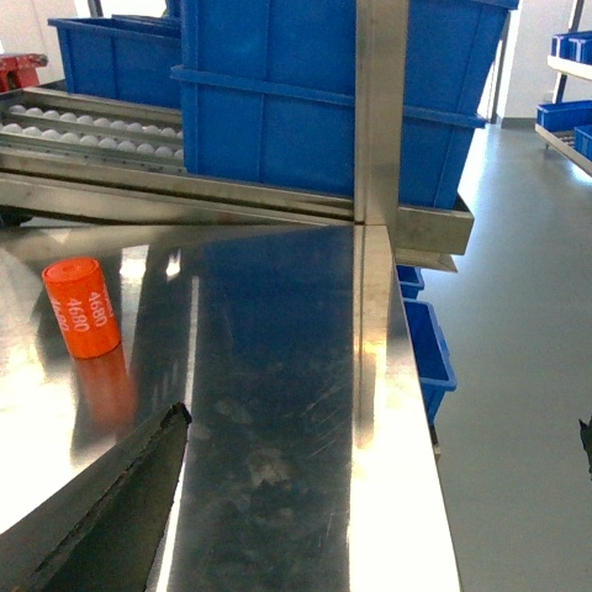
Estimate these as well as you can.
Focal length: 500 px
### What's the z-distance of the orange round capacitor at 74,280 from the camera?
Seen from the camera, the orange round capacitor at 74,280 lies at a depth of 423 mm.

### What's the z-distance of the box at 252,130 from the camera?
Seen from the camera, the box at 252,130 lies at a depth of 780 mm.

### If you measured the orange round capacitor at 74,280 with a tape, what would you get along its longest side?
The longest side of the orange round capacitor at 74,280 is approximately 91 mm.

